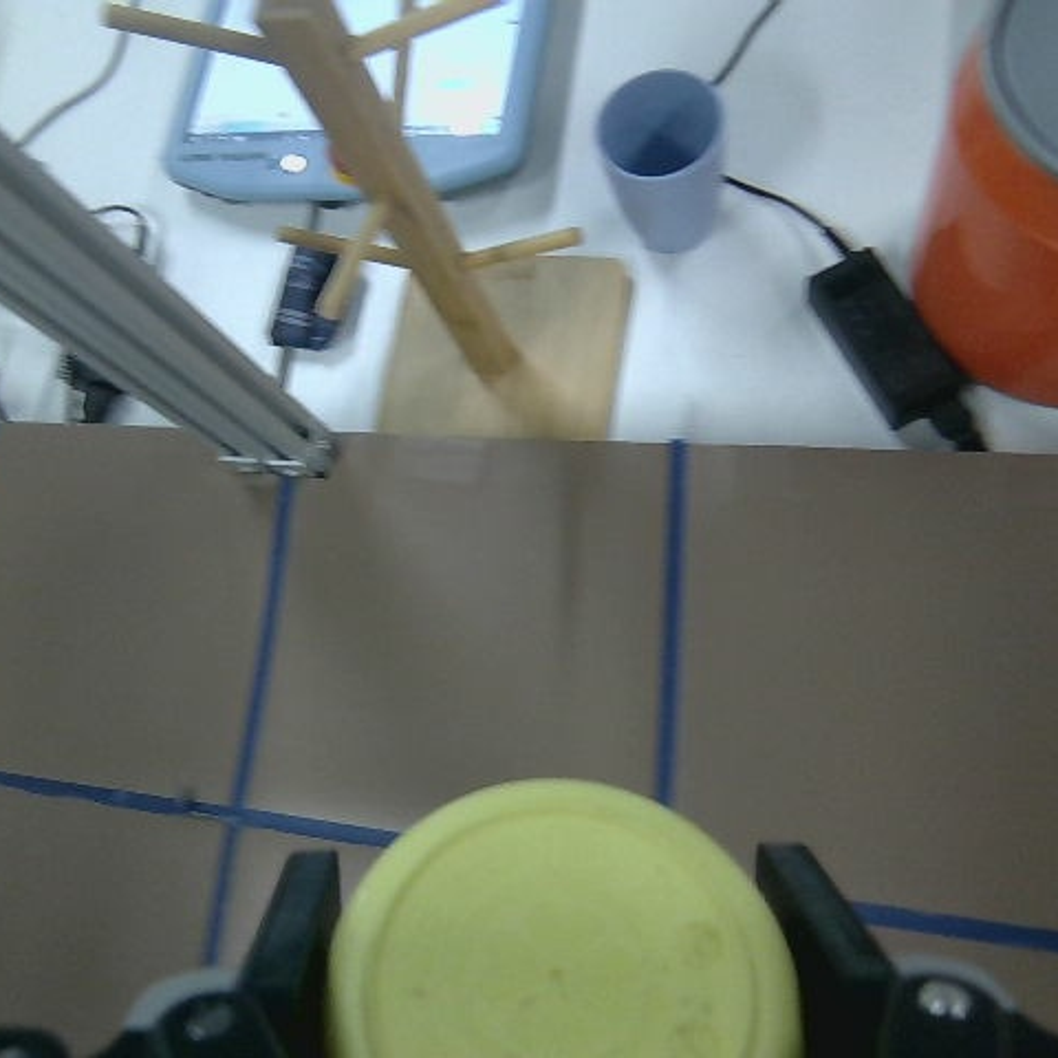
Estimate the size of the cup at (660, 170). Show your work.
Actual size ≈ 11.2 cm
Edges: (660, 71), (660, 252)
Apparent size = 252 - 71 = 181 px
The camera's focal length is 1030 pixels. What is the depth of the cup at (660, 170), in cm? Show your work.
Distance = focal length × actual size / apparent size = 1030 × 11.2 / 181 = 63.7 cm
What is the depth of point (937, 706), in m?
0.509
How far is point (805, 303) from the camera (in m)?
0.662
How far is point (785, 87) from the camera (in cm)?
70.6
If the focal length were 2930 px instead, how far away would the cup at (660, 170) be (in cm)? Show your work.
Distance = focal length × actual size / apparent size = 2930 × 11.2 / 181 = 181.3 cm
